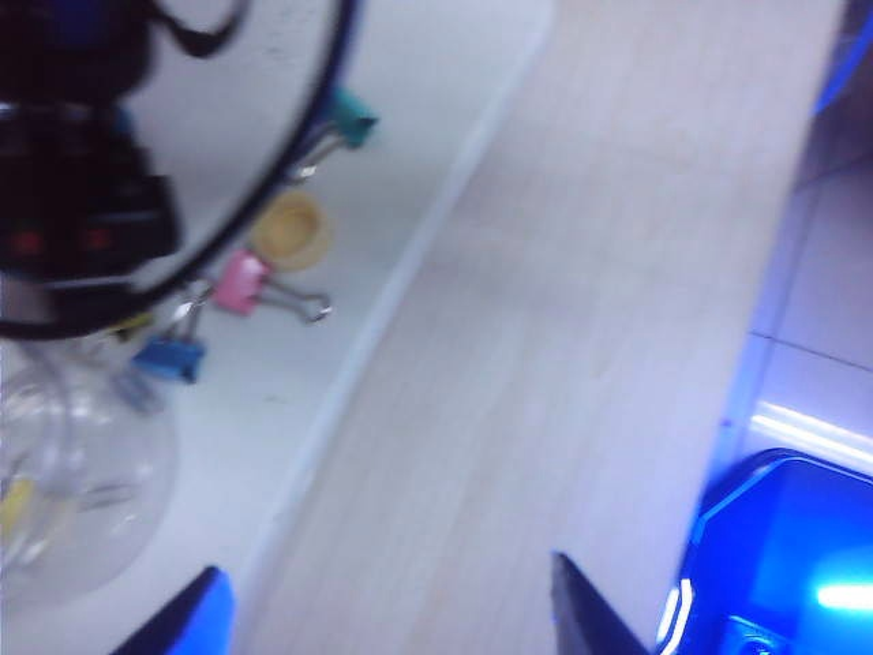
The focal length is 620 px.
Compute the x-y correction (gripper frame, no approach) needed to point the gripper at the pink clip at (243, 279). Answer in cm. left by 8.2, then down by 3.2
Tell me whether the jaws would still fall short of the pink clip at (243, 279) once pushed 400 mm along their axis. Nope
